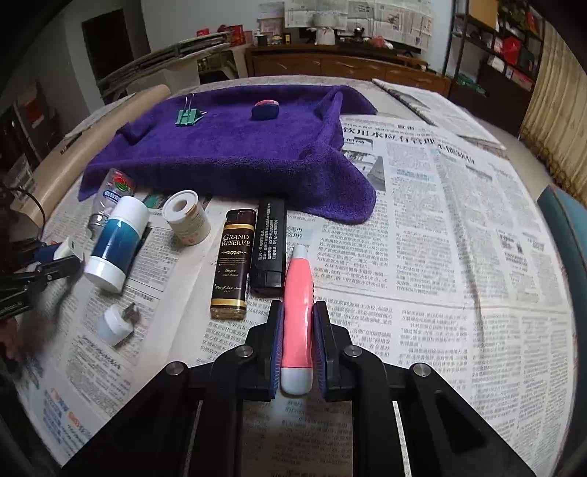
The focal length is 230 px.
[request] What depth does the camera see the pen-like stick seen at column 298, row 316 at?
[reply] about 11.1 centimetres
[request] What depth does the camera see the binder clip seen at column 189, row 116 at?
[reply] about 26.9 centimetres
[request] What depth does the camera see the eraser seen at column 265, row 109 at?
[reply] about 24.7 centimetres
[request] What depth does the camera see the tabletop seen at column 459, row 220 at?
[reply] about 16.2 centimetres
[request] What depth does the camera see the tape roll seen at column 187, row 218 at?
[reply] about 13.8 centimetres
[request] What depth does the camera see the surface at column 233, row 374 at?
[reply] about 6.2 centimetres
